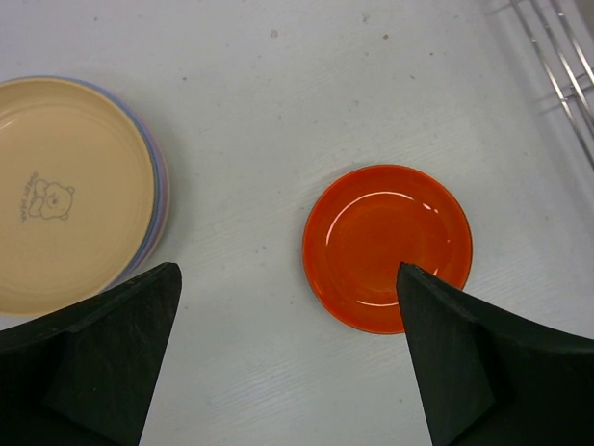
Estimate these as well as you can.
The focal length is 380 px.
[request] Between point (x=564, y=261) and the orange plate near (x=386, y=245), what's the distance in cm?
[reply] ~17.0 centimeters
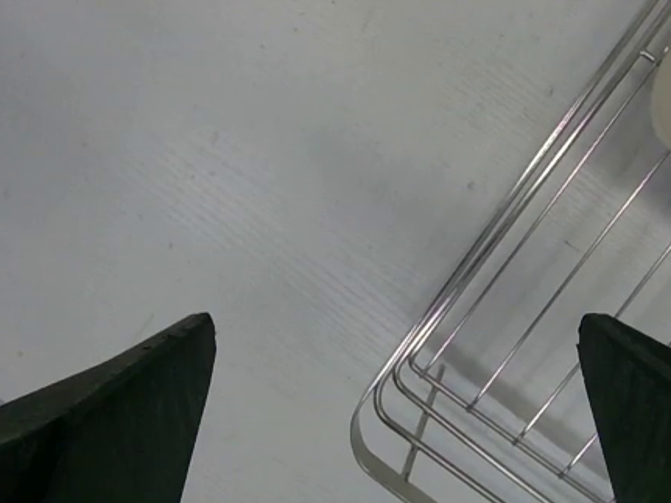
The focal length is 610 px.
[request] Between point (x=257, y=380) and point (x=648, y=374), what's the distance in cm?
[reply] ~27.8 centimeters
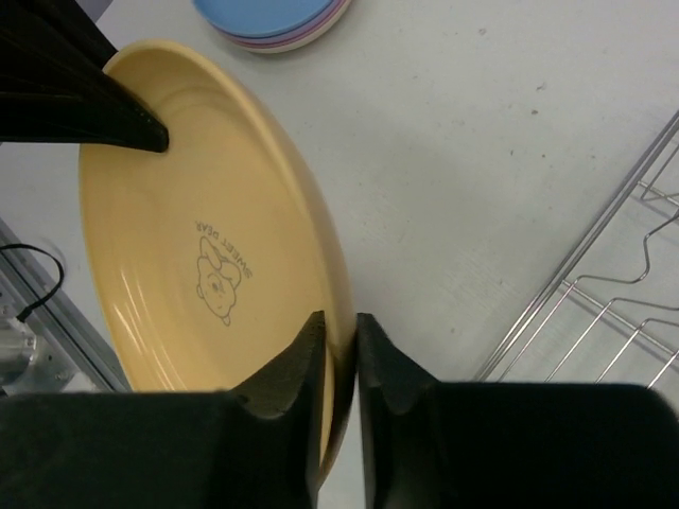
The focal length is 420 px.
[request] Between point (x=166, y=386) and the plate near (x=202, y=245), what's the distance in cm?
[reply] ~8.6 centimeters
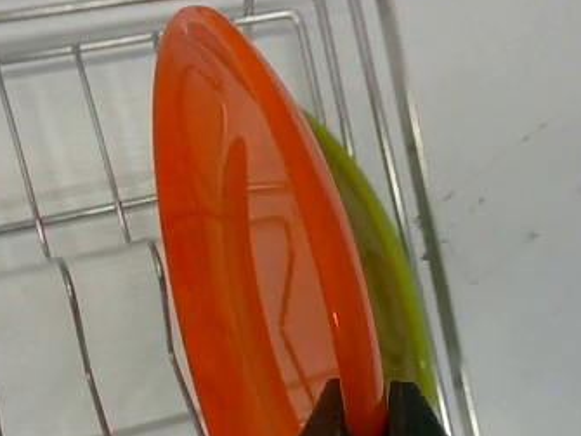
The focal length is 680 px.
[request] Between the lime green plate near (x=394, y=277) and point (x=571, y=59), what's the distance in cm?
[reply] ~20.8 centimeters
